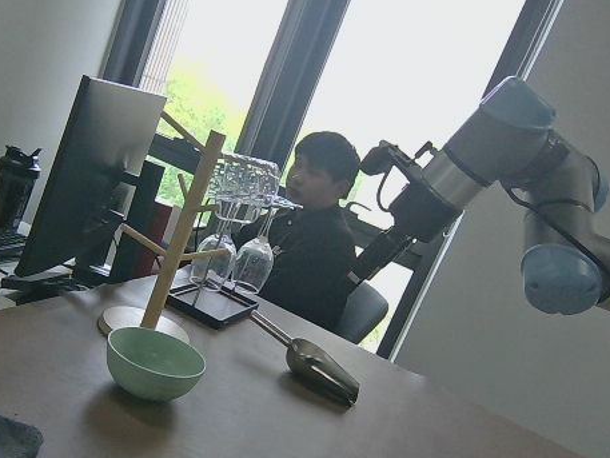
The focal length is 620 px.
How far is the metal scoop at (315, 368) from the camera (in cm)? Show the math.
Real size ≈ 24.3 cm
Opposite edges: (252, 310), (352, 402)
Size in pixels = √((352 − 252)² + (402 − 310)²) = 136 px
Distance from the camera = focal length × real size ÷ size in pixels = 620 × 24.3 ÷ 136 = 110.8 cm
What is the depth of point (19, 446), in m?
0.599
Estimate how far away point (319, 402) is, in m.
0.999
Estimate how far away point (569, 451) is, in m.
1.237
